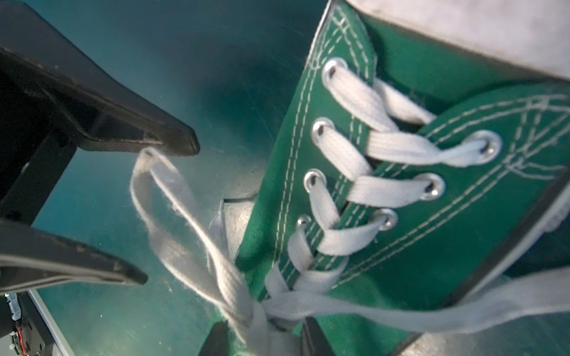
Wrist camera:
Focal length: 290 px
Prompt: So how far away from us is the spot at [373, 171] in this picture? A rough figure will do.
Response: About 9 cm

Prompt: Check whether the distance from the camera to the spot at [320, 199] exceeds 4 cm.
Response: Yes

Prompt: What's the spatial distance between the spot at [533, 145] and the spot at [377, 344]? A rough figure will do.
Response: About 8 cm

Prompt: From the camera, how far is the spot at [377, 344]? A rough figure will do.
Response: About 11 cm

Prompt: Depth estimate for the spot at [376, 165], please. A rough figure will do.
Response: About 9 cm

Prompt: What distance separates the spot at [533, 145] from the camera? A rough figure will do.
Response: About 8 cm

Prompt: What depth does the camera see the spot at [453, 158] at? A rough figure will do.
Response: About 8 cm

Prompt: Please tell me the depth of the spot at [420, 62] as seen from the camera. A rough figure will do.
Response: About 8 cm

